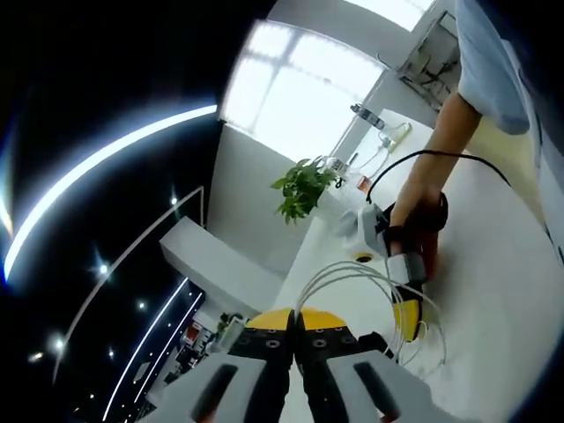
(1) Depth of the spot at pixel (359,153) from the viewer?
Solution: 3.9 feet
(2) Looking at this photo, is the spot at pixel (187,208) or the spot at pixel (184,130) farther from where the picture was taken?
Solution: The spot at pixel (187,208)
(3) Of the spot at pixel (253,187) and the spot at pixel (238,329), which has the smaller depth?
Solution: The spot at pixel (238,329)
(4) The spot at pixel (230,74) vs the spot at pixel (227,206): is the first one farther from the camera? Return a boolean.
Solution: False
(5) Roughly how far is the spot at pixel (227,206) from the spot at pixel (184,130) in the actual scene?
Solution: 5.2 feet
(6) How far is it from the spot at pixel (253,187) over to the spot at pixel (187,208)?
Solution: 4.6 feet
